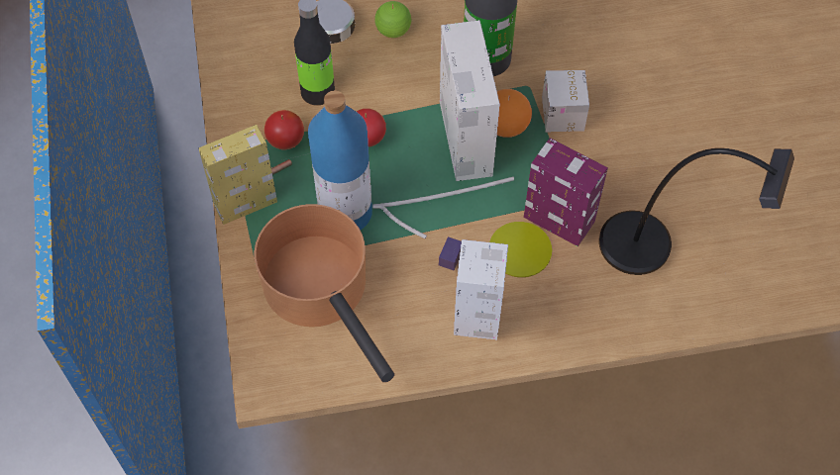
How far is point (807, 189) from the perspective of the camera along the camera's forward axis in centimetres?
206.0

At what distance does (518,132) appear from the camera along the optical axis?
6.806 ft

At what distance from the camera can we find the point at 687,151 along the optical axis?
2.10 metres

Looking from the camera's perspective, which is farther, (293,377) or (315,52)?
(315,52)

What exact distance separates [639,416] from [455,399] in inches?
15.11

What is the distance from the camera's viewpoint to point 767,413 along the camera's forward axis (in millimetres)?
2565

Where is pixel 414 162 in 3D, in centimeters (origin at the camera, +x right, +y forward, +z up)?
(-0.9, 208.5, 12.6)

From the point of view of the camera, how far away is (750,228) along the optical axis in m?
2.02

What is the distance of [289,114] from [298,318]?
1.203ft

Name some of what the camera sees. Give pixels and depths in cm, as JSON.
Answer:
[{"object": "can", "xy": [336, 19], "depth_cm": 219.5}, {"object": "coaster", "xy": [524, 248], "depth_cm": 199.7}]

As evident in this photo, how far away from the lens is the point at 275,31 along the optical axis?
222.6 centimetres

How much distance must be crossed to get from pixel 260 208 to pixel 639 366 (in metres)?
0.99

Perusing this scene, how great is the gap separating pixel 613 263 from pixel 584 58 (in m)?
0.42

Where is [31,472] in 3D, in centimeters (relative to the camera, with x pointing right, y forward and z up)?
(-78.7, 249.9, -47.7)

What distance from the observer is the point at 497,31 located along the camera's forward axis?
2.07 meters

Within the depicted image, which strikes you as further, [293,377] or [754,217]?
[754,217]

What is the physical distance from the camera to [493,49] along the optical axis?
2.11 meters
